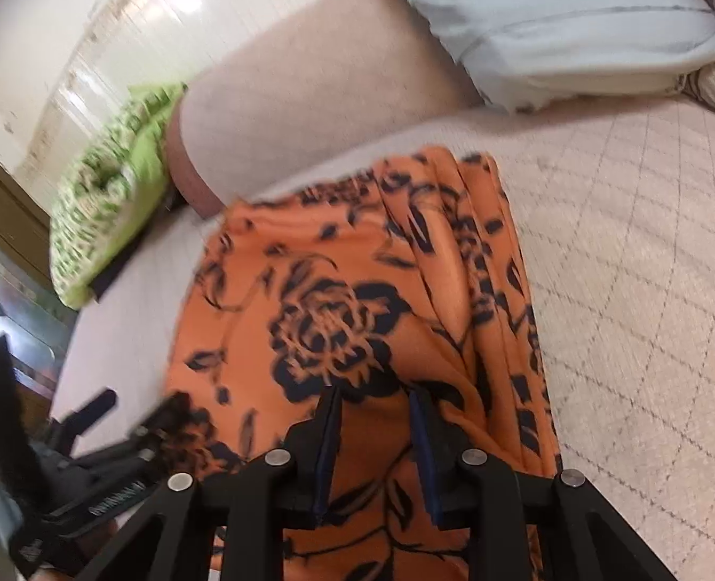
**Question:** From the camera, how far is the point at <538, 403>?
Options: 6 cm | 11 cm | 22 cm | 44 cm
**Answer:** 11 cm

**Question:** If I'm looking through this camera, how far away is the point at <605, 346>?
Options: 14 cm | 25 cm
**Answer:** 14 cm

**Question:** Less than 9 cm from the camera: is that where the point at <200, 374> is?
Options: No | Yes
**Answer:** No

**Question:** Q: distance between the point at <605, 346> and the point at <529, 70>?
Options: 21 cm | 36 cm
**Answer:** 21 cm

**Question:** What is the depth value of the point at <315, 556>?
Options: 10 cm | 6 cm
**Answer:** 10 cm

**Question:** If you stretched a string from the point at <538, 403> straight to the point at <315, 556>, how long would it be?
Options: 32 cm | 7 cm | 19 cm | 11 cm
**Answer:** 11 cm

